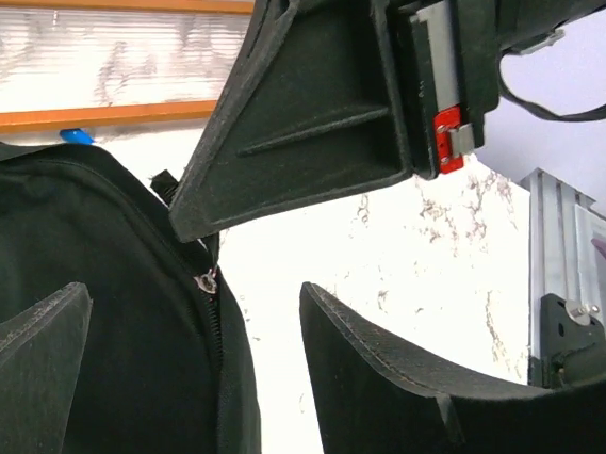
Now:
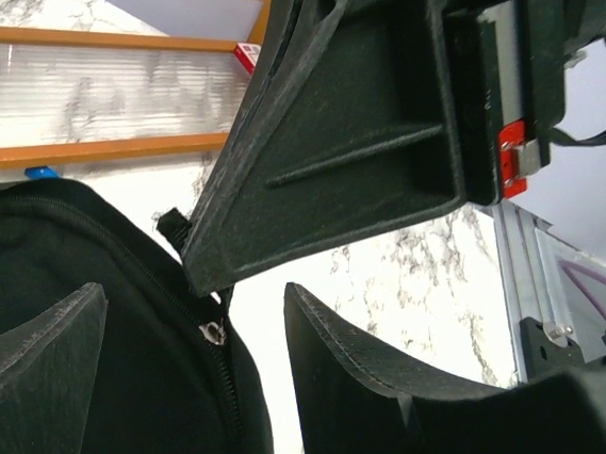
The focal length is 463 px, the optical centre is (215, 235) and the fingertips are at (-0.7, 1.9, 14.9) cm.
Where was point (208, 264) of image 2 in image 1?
[189, 217]
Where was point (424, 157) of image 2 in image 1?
[382, 133]
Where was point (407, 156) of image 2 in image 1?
[366, 131]
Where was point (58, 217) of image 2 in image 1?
[79, 178]
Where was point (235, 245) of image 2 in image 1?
[212, 203]
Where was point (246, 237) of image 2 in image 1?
[221, 196]
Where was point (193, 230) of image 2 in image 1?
[178, 189]
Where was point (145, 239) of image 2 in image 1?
[153, 200]
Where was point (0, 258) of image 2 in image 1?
[30, 212]
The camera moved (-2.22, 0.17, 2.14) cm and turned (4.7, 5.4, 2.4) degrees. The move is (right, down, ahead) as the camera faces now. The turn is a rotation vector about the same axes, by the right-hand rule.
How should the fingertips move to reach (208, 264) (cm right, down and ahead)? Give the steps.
In image 1: (189, 217)
Lens distortion: small
With the camera's turn undone = (189, 217) rotated by (-4.7, -5.4, -2.4) degrees = (145, 257)
Parallax in x = 145 − 208 = -63 px
Pixels from centre = 145 − 215 = -70 px
Depth = (focal length × move right − pixels from centre × move ahead) / parallax = (463 × (-2.22) − (-70) × 2.14) / (-63) = (-1027.86 − (-149.8)) / (-63) = -878.06 / (-63) = 13.9 cm
Right of the camera = (x − centre x) × depth / focal length = (208 − 215) × 13.9 / 463 = -0.2 cm
Down from the camera = (y − centre y) × depth / focal length = (264 − 235) × 13.9 / 463 = 0.9 cm
Offset = (right, down, depth) − fingertips = (-0.2, 0.9, 13.9) − (-0.7, 1.9, 14.9) = (0.5, -1.0, -1.0) cm
Would closing now pinch that exact spot? maybe
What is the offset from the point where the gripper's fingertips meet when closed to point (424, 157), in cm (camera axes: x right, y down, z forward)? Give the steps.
In image 1: (382, 133)
Lens distortion: small
With the camera's turn undone = (382, 133) rotated by (-4.7, -5.4, -2.4) degrees = (329, 169)
Parallax in x = 329 − 424 = -95 px
Pixels from centre = 329 − 215 = 114 px
Depth = (focal length × move right − pixels from centre × move ahead) / parallax = (463 × (-2.22) − 114 × 2.14) / (-95) = (-1027.86 − 243.96) / (-95) = -1271.82 / (-95) = 13.4 cm
Right of the camera = (x − centre x) × depth / focal length = (424 − 215) × 13.4 / 463 = 6.0 cm
Down from the camera = (y − centre y) × depth / focal length = (157 − 235) × 13.4 / 463 = -2.3 cm
Offset = (right, down, depth) − fingertips = (6.0, -2.3, 13.4) − (-0.7, 1.9, 14.9) = (6.7, -4.2, -1.5) cm
Would closing now pinch that exact spot? no
